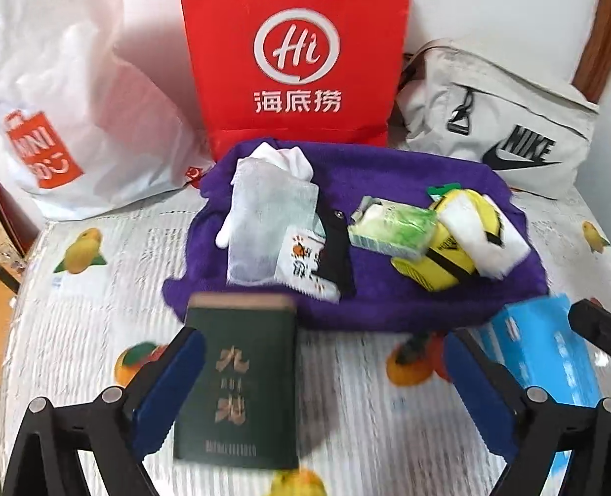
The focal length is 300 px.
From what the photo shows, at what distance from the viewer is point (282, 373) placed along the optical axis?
0.583 feet

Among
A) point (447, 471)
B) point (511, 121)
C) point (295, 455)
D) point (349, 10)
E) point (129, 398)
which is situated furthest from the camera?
point (511, 121)

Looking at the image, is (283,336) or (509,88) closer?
(283,336)

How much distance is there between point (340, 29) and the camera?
0.240 m

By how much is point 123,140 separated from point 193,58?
0.369 feet

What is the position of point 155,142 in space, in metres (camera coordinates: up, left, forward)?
(0.116, 0.167, 0.292)

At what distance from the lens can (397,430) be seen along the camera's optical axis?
0.673 ft

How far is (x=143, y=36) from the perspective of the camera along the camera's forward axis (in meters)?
0.298

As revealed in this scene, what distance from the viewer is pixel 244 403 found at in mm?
164

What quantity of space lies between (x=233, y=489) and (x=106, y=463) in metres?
0.192

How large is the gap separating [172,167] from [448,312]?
12.99 inches

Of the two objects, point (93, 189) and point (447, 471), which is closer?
point (447, 471)

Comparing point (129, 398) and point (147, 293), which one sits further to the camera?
point (147, 293)

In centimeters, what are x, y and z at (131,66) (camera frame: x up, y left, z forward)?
(18.7, 18.5, 23.6)

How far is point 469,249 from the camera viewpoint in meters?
0.244

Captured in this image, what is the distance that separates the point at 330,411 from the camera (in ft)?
0.710

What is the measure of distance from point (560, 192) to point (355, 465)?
0.486 metres

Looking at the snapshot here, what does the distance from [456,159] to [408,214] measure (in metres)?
0.150

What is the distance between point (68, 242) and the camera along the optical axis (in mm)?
303

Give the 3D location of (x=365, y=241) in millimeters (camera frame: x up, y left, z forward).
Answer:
(6, -57, 286)

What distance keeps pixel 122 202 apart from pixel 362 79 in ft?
1.000

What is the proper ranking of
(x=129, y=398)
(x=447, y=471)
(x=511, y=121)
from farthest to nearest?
(x=511, y=121), (x=447, y=471), (x=129, y=398)

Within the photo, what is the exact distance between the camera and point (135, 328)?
250mm
